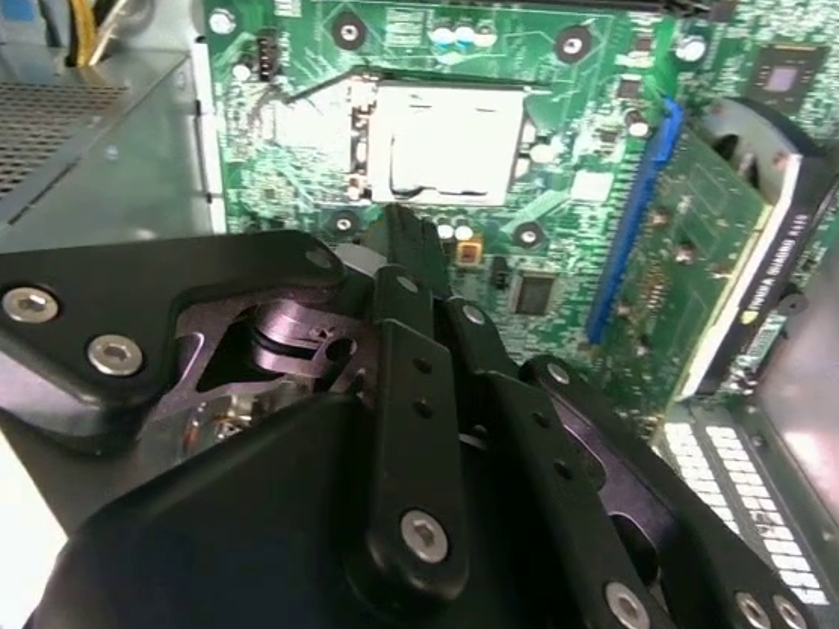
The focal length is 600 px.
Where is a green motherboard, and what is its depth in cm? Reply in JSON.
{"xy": [499, 108], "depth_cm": 21.1}
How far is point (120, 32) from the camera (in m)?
0.22
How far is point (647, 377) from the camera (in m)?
0.21
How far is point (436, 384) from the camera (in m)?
0.09
